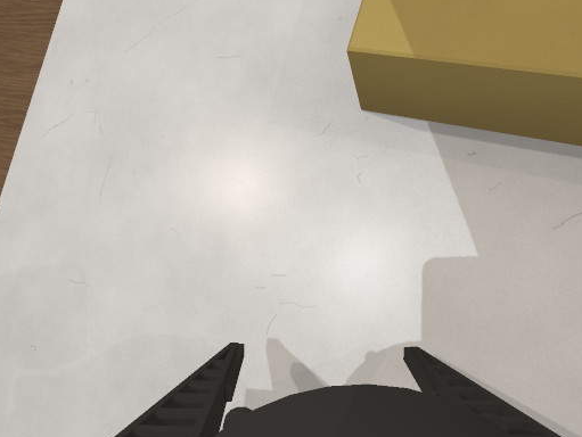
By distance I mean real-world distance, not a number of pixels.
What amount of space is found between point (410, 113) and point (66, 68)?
179 millimetres

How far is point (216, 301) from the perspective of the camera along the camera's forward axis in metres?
0.159

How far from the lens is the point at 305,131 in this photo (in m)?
0.160

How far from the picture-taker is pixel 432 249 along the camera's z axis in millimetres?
139

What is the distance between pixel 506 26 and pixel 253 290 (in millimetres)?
119

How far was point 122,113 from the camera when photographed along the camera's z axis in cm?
18.9

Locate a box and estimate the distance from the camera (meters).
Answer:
[510, 42], 0.103 meters

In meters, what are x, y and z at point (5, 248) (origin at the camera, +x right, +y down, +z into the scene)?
(-0.146, 0.016, 0.196)

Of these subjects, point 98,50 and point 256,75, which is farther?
point 98,50

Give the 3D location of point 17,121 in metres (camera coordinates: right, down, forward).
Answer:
(-1.027, -0.365, 1.445)

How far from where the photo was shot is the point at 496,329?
0.129m

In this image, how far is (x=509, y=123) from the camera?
0.130m

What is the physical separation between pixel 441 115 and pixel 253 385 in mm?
122

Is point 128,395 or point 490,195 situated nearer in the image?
point 490,195

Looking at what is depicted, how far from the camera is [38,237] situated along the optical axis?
191 mm

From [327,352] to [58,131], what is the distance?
173mm

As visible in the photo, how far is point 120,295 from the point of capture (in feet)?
0.564

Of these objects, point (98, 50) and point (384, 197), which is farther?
point (98, 50)
